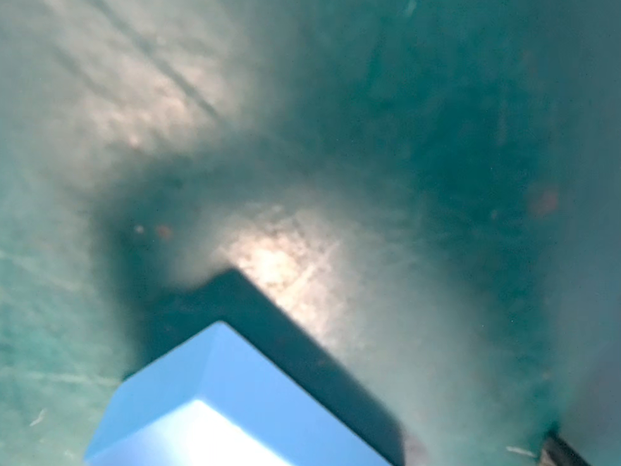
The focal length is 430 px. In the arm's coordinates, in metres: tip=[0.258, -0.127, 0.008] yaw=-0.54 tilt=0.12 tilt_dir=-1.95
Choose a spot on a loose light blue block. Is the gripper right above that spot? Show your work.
Loose light blue block: at (249, 445)
Going straight down, the gripper lands at: (352, 429)
Error right in the picture ~ -0.017 m
Error up in the picture ~ 0.026 m (measured in the arm's xy plane; from this camera angle, the point appears below the landing spot)
Picture right, in the arm's axes = (cos(yaw), sin(yaw)) = (cos(-0.54), sin(-0.54)) = (0.858, -0.514)
Picture up, in the arm's axes = (-sin(yaw), cos(yaw)) = (0.514, 0.858)
Move = error right * picture right + error up * picture up = -0.017 * (0.858, -0.514) + 0.026 * (0.514, 0.858) = (-0.001, 0.031) m
New position = tip + move = (0.258, -0.127) + (-0.001, 0.031) = (0.257, -0.096) m
Distance to move = sqrt((-0.001)**2 + 0.031**2) = 0.031 m
Lined up (within 0.02 m)? 0.031 >= 0.02, so no
